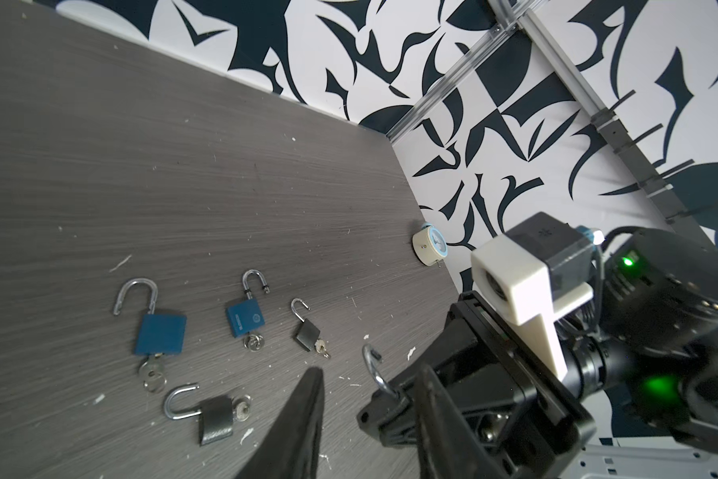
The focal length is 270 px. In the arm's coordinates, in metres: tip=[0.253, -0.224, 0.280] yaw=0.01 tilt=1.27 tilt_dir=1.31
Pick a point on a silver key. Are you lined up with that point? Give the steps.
Silver key: pixel (320, 345)
Spot straight below the gripper: (177, 443)
Error right in the image: about 0.140 m
Error up in the image: about 0.110 m
Image right, in the arm's axes = (cos(yaw), sin(yaw)) = (cos(0.01), sin(0.01)) = (1.000, 0.010)
Image up, in the arm's axes = (-sin(yaw), cos(yaw)) = (-0.010, 1.000)
Move = error right * image right + error up * image up = 0.140 * (1.000, 0.010) + 0.110 * (-0.010, 1.000) = (0.139, 0.111) m
New position = tip + move = (0.253, -0.224) + (0.139, 0.111) = (0.392, -0.113) m
Length of the move = sqrt(0.139^2 + 0.111^2) = 0.178 m
Lined up (within 0.02 m)? 0.178 >= 0.02, so no
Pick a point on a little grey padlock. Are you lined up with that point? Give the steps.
Little grey padlock: pixel (221, 410)
Spot straight below the gripper: (177, 443)
Error right in the image: about 0.028 m
Error up in the image: about 0.025 m
Image right, in the arm's axes = (cos(yaw), sin(yaw)) = (cos(0.01), sin(0.01)) = (1.000, 0.010)
Image up, in the arm's axes = (-sin(yaw), cos(yaw)) = (-0.010, 1.000)
Move = error right * image right + error up * image up = 0.028 * (1.000, 0.010) + 0.025 * (-0.010, 1.000) = (0.028, 0.025) m
New position = tip + move = (0.253, -0.224) + (0.028, 0.025) = (0.281, -0.199) m
Length of the move = sqrt(0.028^2 + 0.025^2) = 0.038 m
Lined up (within 0.02 m)? 0.038 >= 0.02, so no
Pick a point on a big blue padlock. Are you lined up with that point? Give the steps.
Big blue padlock: pixel (163, 328)
Spot straight below the gripper: (177, 443)
Error right in the image: about -0.049 m
Error up in the image: about 0.083 m
Image right, in the arm's axes = (cos(yaw), sin(yaw)) = (cos(0.01), sin(0.01)) = (1.000, 0.010)
Image up, in the arm's axes = (-sin(yaw), cos(yaw)) = (-0.010, 1.000)
Move = error right * image right + error up * image up = -0.049 * (1.000, 0.010) + 0.083 * (-0.010, 1.000) = (-0.050, 0.083) m
New position = tip + move = (0.253, -0.224) + (-0.050, 0.083) = (0.203, -0.141) m
Length of the move = sqrt((-0.050)^2 + 0.083^2) = 0.097 m
Lined up (within 0.02 m)? 0.097 >= 0.02, so no
